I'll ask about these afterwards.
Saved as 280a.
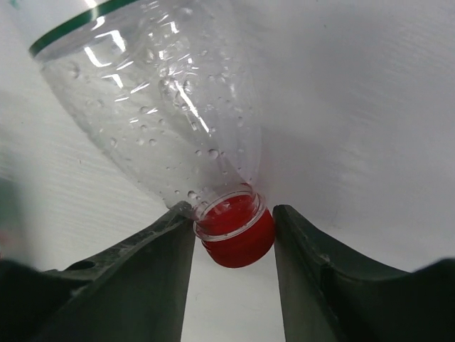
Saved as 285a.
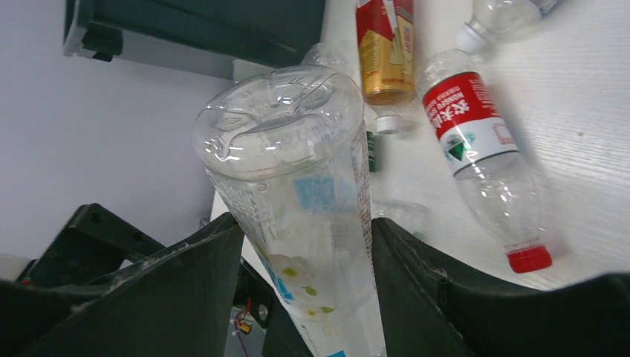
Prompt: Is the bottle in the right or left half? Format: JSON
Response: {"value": "right"}

